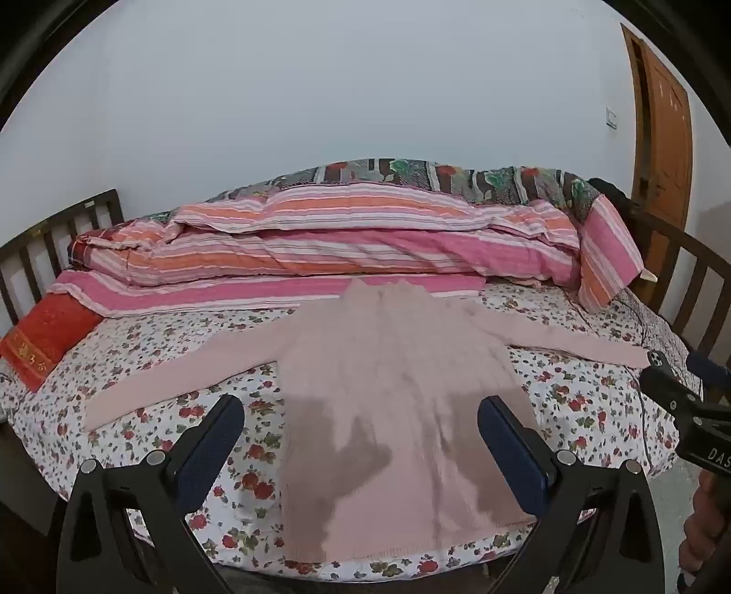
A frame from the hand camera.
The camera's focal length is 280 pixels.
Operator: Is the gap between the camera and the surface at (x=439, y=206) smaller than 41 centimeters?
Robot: No
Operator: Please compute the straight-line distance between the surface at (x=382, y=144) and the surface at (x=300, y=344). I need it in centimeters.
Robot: 61.7 centimeters
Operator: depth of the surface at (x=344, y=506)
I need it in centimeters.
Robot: 24.5 centimeters
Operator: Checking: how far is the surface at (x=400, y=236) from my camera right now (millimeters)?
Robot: 592 millimeters
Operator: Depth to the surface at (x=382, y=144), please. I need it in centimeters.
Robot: 70.2 centimeters
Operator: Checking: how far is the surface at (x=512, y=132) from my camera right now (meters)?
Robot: 0.644 meters
